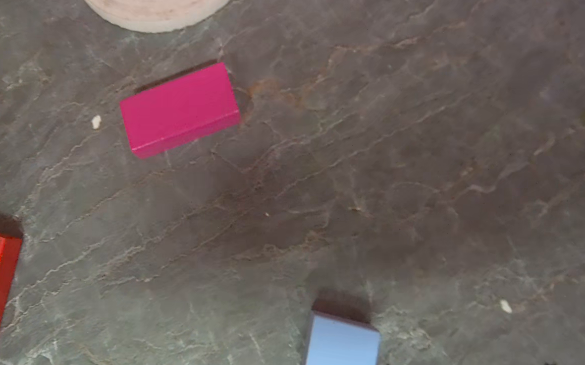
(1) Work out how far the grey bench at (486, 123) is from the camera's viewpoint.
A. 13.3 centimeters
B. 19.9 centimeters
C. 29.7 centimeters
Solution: B
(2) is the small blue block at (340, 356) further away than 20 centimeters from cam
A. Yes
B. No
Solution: B
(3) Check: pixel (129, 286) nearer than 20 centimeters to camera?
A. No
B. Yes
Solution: B
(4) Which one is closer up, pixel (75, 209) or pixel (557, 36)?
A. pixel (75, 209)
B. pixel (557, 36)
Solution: A
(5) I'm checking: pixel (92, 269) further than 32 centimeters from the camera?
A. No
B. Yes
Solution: A
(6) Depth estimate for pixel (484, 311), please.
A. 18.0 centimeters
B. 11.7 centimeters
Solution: A
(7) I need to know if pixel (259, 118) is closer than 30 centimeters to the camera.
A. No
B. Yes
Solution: B
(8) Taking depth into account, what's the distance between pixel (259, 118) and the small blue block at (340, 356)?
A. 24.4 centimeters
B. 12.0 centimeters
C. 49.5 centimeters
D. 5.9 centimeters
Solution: B
